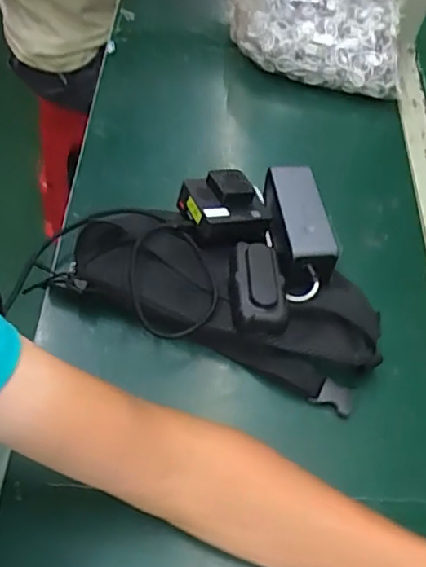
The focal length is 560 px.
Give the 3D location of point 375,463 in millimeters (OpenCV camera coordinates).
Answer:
(144, 160, 481)

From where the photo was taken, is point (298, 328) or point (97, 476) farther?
point (298, 328)

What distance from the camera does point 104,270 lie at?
20.48 inches

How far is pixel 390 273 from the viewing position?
0.594 metres

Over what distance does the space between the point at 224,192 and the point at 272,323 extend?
0.485 ft

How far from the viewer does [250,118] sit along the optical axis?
0.782m

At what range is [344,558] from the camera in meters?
0.396

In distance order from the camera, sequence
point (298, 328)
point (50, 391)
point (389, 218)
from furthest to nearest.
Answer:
point (389, 218)
point (298, 328)
point (50, 391)

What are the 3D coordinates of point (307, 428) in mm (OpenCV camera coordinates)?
(86, 133, 502)

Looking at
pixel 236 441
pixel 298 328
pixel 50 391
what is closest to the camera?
pixel 50 391

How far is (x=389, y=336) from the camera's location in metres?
0.547

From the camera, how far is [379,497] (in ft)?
1.529

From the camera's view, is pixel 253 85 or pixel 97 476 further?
pixel 253 85

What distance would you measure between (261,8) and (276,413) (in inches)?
19.82

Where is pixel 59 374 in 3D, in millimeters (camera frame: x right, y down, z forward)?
(-100, 60, 365)

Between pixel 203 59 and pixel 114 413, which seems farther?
pixel 203 59

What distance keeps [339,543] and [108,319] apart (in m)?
0.284

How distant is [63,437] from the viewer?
1.182 ft

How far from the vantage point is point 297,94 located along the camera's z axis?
2.484 feet

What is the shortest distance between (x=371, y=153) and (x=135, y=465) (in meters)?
0.498

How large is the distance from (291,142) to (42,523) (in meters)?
0.552

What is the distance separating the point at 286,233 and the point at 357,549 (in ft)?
0.941

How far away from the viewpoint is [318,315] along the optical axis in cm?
50.8
